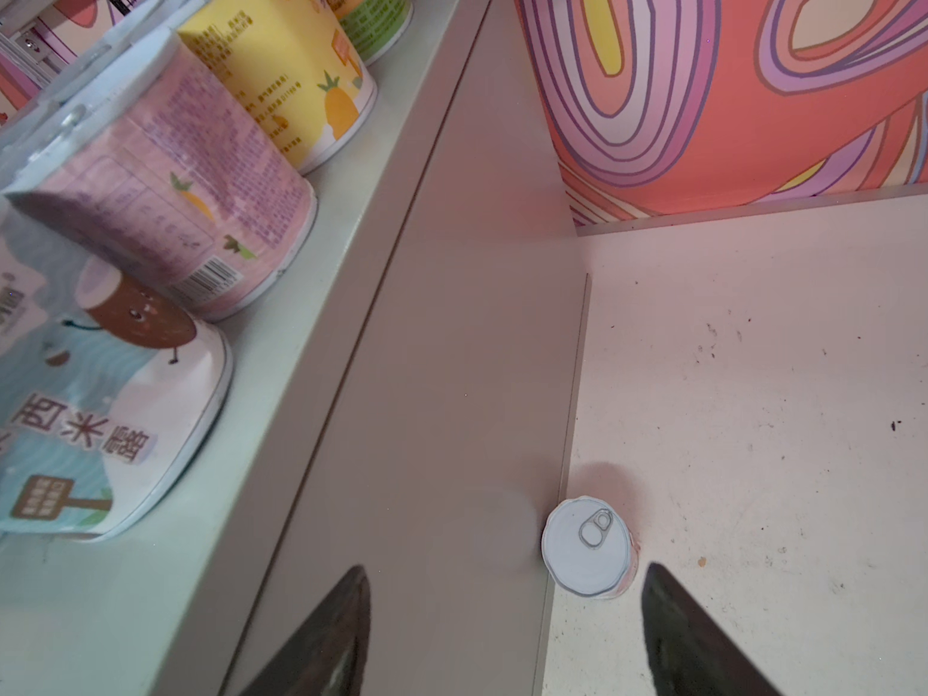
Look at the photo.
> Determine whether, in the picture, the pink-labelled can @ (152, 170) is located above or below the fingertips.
above
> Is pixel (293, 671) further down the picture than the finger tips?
yes
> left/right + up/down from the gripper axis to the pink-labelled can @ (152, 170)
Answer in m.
0.101 left, 0.080 up
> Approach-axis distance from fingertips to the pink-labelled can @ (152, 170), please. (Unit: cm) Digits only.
7.1
